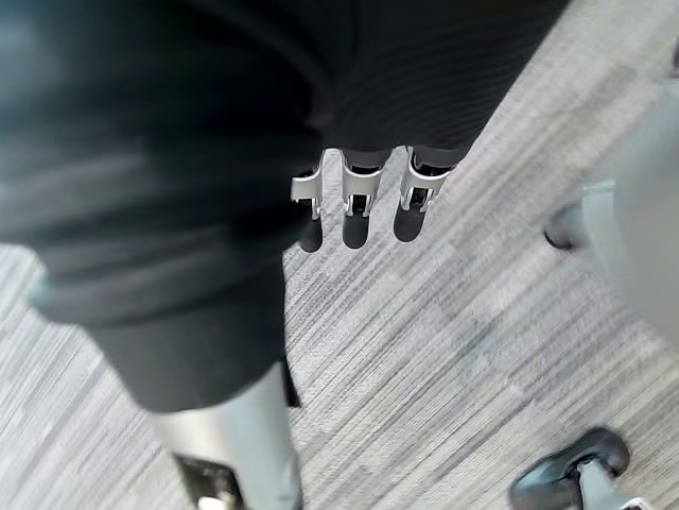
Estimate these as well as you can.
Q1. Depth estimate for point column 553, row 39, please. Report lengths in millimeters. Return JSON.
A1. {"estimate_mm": 497}

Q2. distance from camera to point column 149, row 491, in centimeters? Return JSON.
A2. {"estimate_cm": 78.0}

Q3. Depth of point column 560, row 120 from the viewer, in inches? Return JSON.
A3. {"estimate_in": 19.3}

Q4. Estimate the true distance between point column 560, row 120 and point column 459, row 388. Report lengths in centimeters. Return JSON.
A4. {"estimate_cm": 45.3}

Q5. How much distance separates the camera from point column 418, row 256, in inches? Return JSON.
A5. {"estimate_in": 22.1}

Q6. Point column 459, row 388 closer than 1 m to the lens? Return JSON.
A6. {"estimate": true}

